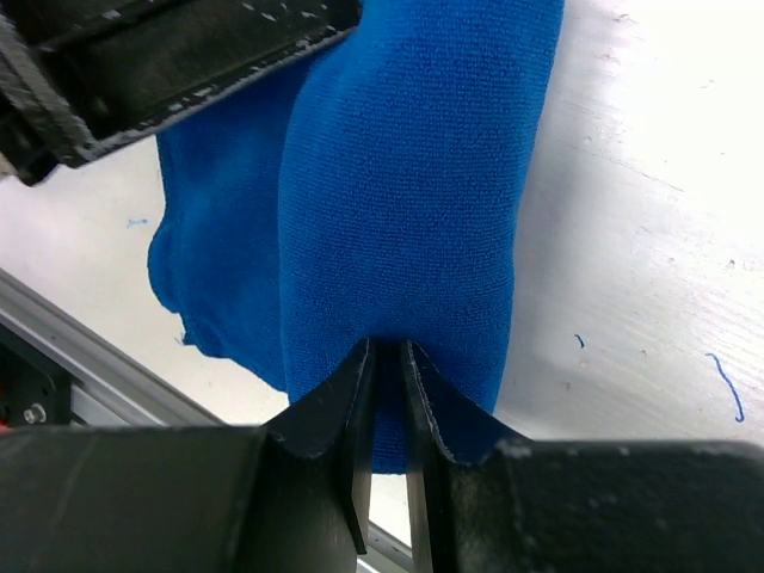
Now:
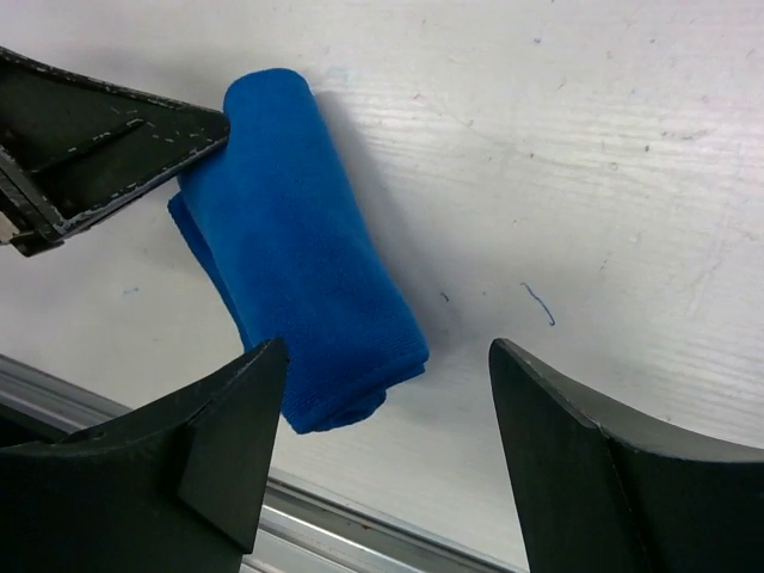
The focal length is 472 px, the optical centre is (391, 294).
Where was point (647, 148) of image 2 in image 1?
out of view
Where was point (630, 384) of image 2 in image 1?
out of view
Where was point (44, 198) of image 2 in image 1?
moved
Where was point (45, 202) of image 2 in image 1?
moved
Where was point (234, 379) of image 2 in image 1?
on the gripper
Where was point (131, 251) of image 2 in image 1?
[140, 168]
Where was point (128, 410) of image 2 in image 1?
[129, 358]
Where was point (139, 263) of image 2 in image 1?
[148, 187]
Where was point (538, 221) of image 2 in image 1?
out of view
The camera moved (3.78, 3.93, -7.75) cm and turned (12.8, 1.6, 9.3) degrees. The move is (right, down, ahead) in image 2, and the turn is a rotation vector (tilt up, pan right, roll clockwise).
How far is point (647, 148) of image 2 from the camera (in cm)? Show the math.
In image 1: out of view, so can't triangulate
Estimated depth ≈ 19.2 cm
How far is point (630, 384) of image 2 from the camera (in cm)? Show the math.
In image 1: out of view, so can't triangulate
Estimated depth ≈ 20.6 cm
